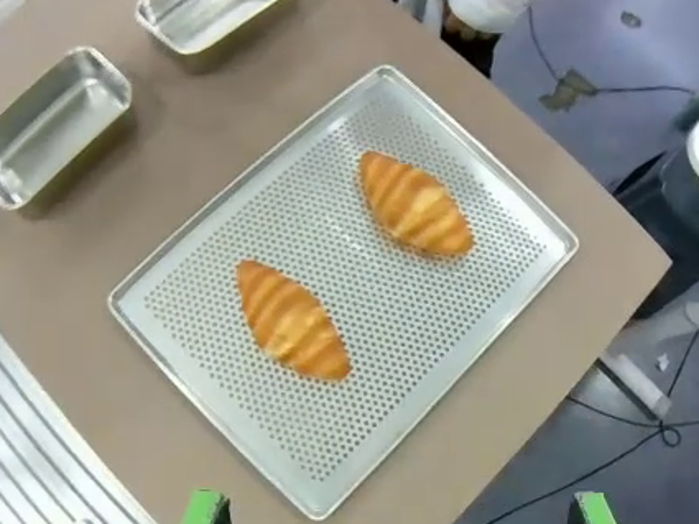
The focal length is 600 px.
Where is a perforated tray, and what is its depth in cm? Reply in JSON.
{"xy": [433, 324], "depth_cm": 60.5}
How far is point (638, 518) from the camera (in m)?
1.50
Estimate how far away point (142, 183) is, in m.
0.59
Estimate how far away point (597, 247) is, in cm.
65.1
